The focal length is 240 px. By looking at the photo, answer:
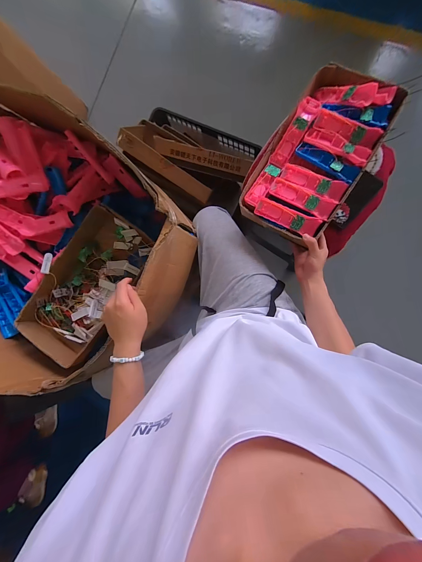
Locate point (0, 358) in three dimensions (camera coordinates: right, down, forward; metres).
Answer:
(-0.581, 0.214, 0.649)

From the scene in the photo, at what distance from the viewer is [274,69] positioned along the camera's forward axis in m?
1.82

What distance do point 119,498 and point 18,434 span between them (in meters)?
1.53

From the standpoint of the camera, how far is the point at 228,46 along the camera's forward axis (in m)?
1.47

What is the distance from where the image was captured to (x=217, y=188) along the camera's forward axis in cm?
109.2

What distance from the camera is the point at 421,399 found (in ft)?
0.67

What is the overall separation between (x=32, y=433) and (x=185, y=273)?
137.8 cm

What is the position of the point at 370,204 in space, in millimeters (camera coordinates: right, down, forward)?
(460, -219, 676)

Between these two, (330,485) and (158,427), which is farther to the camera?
(158,427)

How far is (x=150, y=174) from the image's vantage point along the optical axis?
982mm

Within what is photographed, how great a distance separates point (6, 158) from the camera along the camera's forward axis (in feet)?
2.02

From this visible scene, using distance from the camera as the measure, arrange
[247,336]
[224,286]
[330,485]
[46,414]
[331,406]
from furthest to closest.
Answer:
[46,414], [224,286], [247,336], [331,406], [330,485]

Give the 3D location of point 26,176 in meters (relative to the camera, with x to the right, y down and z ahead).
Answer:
(-0.495, -0.280, 0.631)

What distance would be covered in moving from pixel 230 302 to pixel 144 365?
0.918 ft

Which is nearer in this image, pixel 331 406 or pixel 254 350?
pixel 331 406

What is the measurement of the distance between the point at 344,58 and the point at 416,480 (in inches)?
98.31

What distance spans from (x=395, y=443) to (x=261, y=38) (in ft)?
6.18

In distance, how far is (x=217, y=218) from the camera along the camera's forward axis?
697mm

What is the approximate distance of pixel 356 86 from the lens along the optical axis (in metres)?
0.58

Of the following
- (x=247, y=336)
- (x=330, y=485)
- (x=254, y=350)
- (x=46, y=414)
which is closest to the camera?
(x=330, y=485)

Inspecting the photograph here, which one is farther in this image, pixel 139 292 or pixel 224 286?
pixel 224 286

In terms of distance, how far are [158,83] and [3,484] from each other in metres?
2.50

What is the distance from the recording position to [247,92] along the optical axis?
198.7cm
